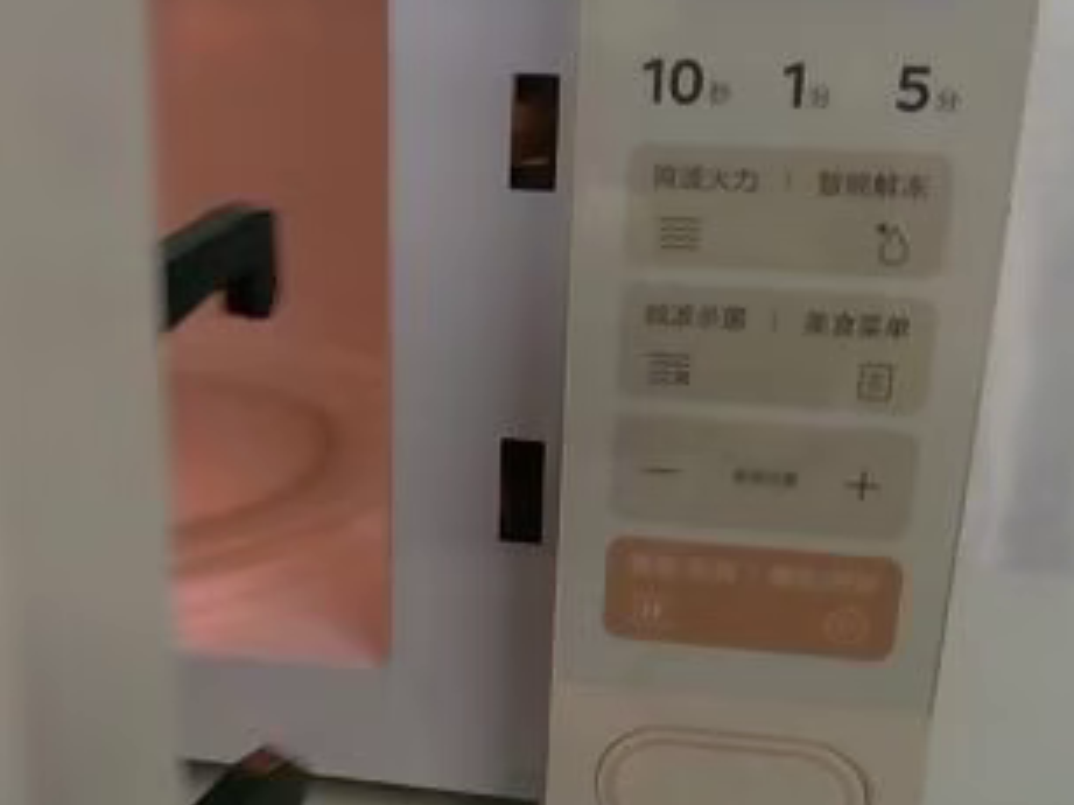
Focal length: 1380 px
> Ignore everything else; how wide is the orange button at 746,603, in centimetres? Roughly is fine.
Looks like 2 centimetres.
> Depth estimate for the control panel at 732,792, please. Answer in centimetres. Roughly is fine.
29 centimetres.
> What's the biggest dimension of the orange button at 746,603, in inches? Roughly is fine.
I'd guess 2 inches.
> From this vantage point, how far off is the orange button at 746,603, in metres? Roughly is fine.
0.28 metres or so.
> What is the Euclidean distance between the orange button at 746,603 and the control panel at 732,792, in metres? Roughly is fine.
approx 0.05 metres
